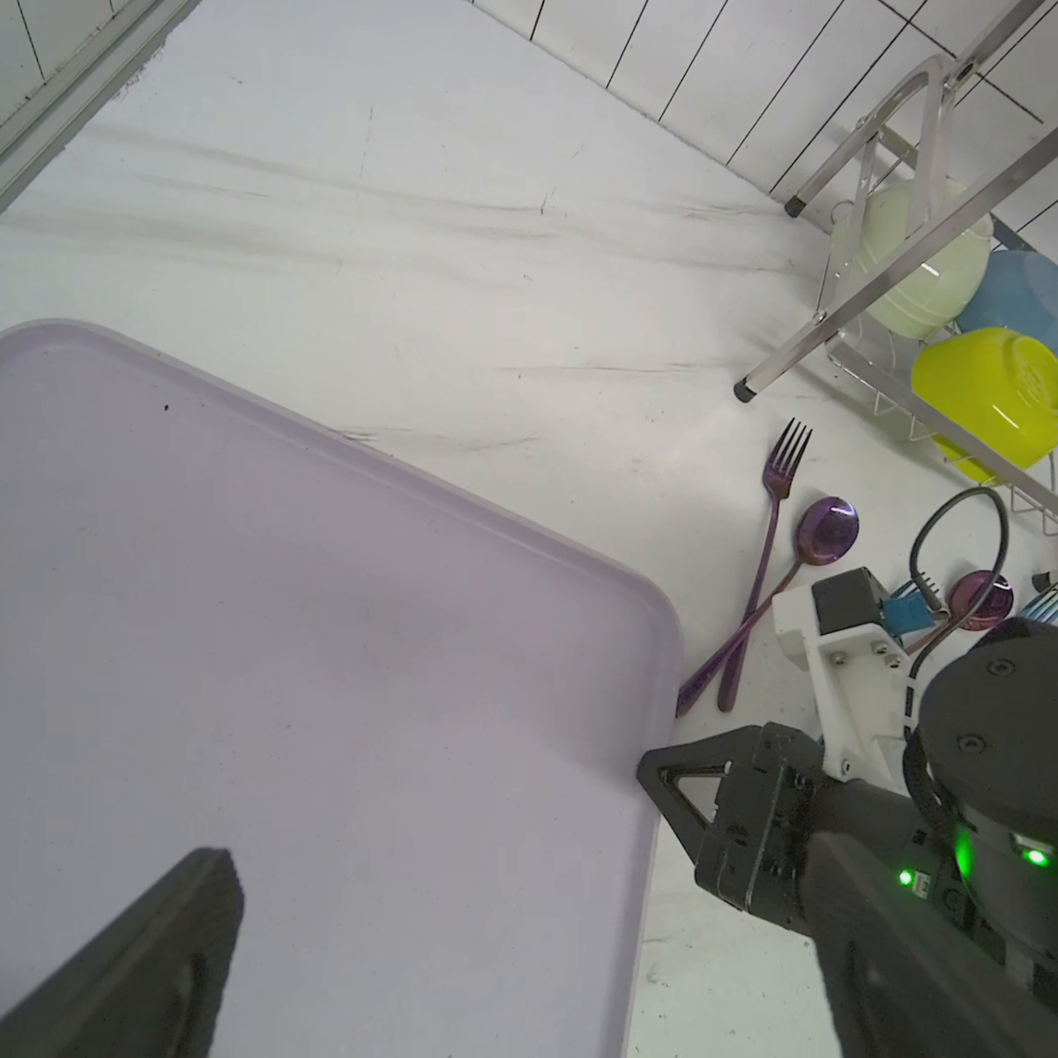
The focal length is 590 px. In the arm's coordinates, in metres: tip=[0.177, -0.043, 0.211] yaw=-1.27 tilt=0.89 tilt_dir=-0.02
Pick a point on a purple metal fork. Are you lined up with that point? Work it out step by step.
Purple metal fork: at (772, 512)
Where the gripper would land if lowered straight down: (321, 797)
Error right in the picture ≈ 0.296 m
Error up in the picture ≈ 0.168 m
Picture right, in the arm's axes = (cos(yaw), sin(yaw)) = (cos(-1.27), sin(-1.27)) = (0.296, -0.955)
Picture up, in the arm's axes = (-sin(yaw), cos(yaw)) = (0.955, 0.296)
Move = error right · picture right + error up · picture up = 0.296 · (0.296, -0.955) + 0.168 · (0.955, 0.296) = (0.248, -0.233) m
Goal = tip + move = (0.177, -0.043) + (0.248, -0.233) = (0.425, -0.276) m
Length of the move = √(0.248² + (-0.233)²) = 0.340 m
Lined up (within 0.02 m)? 0.340 ≥ 0.02, so no
